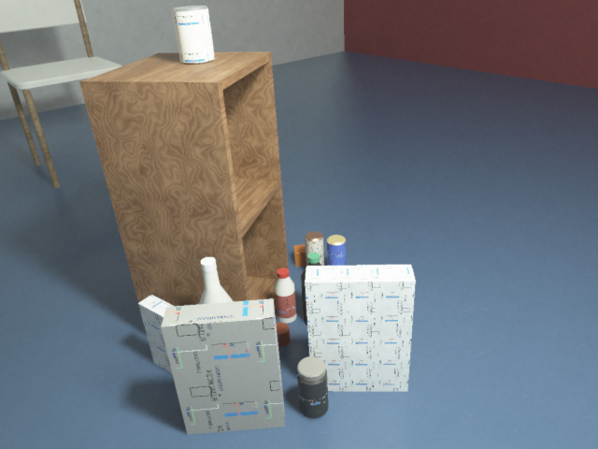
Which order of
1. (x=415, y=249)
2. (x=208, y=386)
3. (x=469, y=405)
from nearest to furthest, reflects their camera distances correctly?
(x=208, y=386) → (x=469, y=405) → (x=415, y=249)

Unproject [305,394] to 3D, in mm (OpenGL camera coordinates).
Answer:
(12, -339, -981)

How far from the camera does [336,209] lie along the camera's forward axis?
6.040 ft

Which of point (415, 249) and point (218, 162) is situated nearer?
point (218, 162)

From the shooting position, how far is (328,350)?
101.8cm

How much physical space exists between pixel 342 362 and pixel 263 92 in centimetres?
64.3

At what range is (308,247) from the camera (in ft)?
4.614

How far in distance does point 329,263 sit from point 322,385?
48.3 centimetres

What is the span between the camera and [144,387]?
111.7cm

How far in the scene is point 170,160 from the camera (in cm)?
98.7

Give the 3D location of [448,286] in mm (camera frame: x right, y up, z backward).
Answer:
(420, -175, -1382)

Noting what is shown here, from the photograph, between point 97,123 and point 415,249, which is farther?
point 415,249

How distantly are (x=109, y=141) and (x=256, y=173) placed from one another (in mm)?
390

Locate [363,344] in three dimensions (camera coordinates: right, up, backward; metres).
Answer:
(0.133, -0.246, -1.006)

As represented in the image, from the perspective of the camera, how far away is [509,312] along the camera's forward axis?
4.166 feet

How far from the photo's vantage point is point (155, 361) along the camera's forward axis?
1175 millimetres

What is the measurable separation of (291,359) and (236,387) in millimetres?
248

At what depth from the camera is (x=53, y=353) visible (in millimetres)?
1235

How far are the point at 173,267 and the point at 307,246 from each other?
42.3 centimetres

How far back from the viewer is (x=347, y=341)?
1004 mm

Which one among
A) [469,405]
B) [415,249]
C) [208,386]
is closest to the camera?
[208,386]

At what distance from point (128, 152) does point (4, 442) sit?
0.649 m
